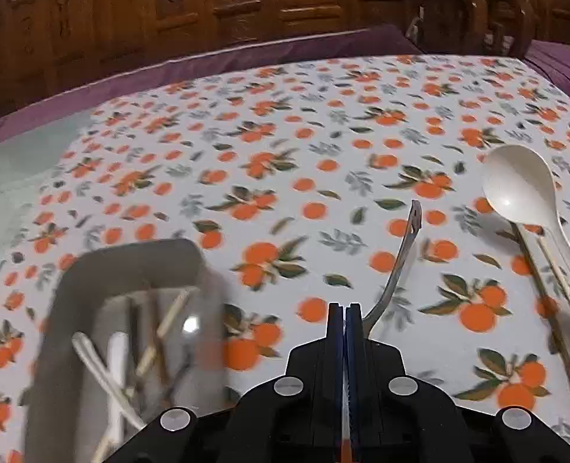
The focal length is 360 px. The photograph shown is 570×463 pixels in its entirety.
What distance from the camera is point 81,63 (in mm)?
1143

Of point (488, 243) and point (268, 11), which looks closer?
point (488, 243)

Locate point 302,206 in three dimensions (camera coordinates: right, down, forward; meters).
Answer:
(0.016, -0.023, 0.327)

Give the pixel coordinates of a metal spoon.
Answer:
(400,260)

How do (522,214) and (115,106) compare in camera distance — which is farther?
(115,106)

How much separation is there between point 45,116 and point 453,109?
1.243 metres

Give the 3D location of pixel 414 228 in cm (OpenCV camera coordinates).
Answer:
(10.5, -0.2, 28.1)

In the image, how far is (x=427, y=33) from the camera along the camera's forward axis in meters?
0.857

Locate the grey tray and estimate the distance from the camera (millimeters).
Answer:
(63, 313), 228 millimeters

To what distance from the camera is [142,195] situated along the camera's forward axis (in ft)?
1.248

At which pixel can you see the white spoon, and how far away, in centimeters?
(516, 183), 21.2 centimeters

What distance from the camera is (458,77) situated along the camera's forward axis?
19.83 inches

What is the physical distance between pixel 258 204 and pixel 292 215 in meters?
0.039

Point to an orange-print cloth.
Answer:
(287, 154)

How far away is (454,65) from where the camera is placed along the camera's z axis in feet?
1.775

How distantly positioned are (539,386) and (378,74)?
50.0 cm

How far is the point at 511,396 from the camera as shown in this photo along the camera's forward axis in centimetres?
17.7

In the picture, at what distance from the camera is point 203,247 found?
30.9cm

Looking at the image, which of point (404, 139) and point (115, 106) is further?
point (115, 106)

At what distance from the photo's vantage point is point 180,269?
25.9 centimetres

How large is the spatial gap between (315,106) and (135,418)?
41.8 centimetres
